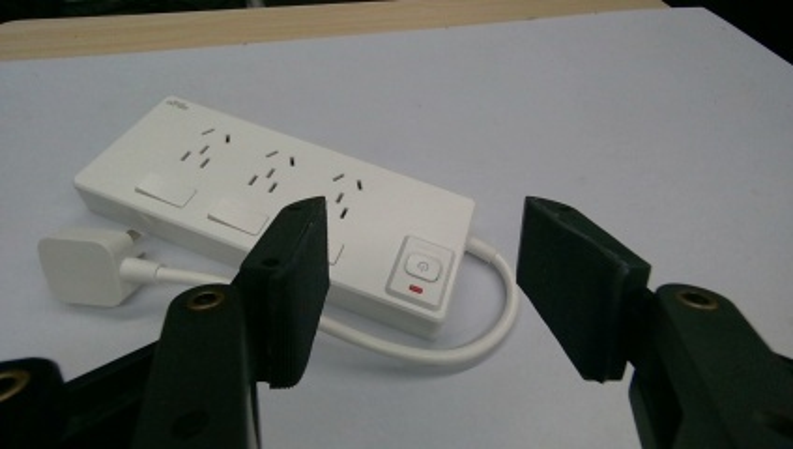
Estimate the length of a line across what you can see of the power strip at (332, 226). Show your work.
Actual size ≈ 21.4 cm
Edge pixels: (111, 146), (457, 272)
Apparent size = √((457 − 111)² + (272 − 146)²) = 368 px
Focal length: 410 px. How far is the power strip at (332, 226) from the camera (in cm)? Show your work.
Distance from the camera = focal length × actual size ÷ apparent size = 410 × 21.4 ÷ 368 = 23.8 cm
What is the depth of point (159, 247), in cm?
23.0
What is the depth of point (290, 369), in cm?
8.0
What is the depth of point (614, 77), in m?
0.41
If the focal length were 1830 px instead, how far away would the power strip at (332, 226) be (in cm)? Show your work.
Distance from the camera = focal length × actual size ÷ apparent size = 1830 × 21.4 ÷ 368 = 106.4 cm
